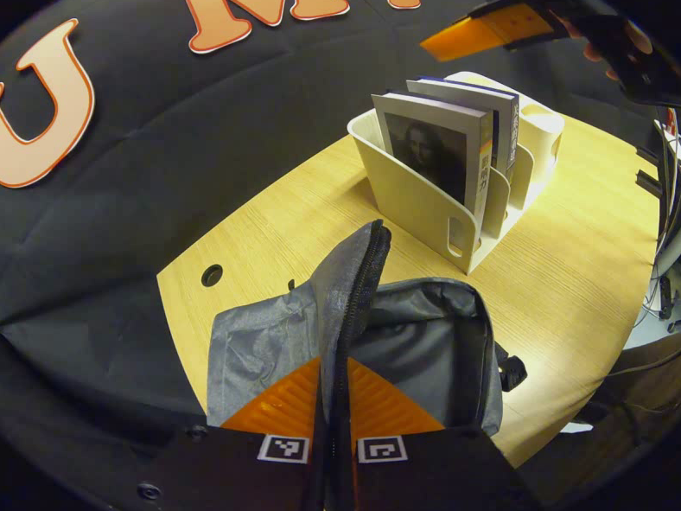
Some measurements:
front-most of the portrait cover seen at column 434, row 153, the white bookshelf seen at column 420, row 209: The portrait cover.
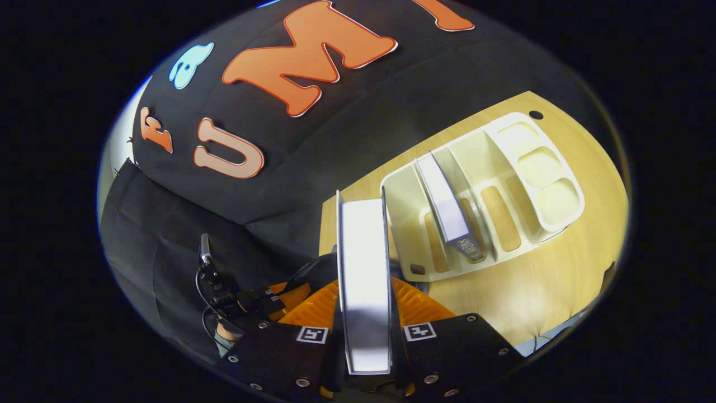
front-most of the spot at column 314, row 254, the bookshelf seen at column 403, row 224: The bookshelf seen at column 403, row 224.
